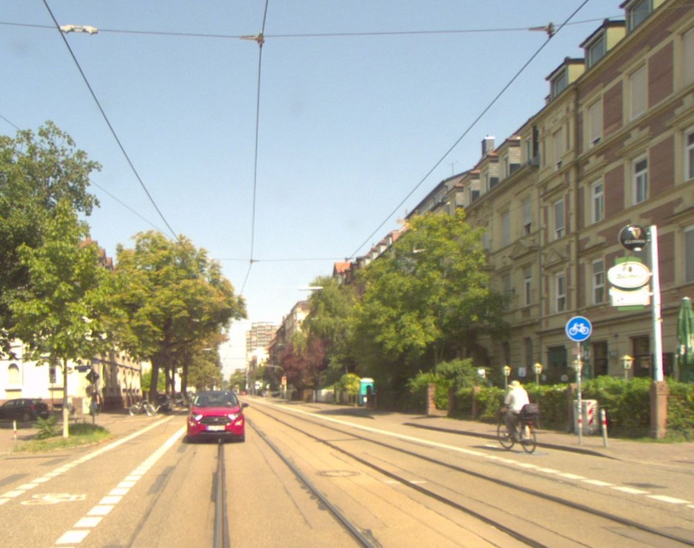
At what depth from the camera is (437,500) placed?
848cm

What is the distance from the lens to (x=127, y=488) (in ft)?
28.7

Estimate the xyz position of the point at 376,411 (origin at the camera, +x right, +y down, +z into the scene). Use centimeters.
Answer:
(181, 898, 3799)

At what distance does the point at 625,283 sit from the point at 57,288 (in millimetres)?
16830

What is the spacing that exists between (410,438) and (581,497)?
34.1 ft

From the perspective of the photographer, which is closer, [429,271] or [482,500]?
[482,500]

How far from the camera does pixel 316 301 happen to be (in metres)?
62.8

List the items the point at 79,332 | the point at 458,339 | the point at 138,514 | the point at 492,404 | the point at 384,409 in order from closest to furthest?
the point at 138,514
the point at 79,332
the point at 492,404
the point at 458,339
the point at 384,409

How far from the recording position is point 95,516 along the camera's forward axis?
21.8 feet

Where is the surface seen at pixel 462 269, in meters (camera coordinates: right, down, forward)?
(5.72, 0.01, 33.31)

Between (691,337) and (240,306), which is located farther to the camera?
(240,306)

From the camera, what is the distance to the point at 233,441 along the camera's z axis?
1767cm

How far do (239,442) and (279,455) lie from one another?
3273mm

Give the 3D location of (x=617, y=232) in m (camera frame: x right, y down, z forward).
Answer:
(10.96, -1.36, 28.51)

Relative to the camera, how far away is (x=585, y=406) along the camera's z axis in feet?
59.1

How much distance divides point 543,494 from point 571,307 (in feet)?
75.9

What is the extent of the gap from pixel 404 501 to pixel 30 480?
702 centimetres

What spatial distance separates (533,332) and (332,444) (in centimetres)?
2013

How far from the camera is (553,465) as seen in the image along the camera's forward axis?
12.7 m

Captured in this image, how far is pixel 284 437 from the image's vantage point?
19.0m

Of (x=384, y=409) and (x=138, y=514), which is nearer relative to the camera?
(x=138, y=514)

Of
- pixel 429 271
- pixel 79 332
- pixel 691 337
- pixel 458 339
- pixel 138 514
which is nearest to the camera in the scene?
pixel 138 514

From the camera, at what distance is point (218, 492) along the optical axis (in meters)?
8.81
